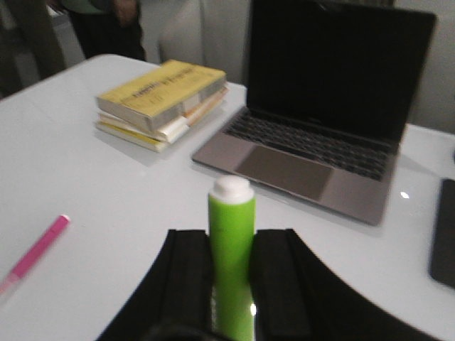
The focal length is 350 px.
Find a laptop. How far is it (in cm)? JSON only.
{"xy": [335, 67], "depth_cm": 60.5}
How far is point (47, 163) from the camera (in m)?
0.591
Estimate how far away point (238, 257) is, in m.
0.109
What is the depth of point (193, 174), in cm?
56.8
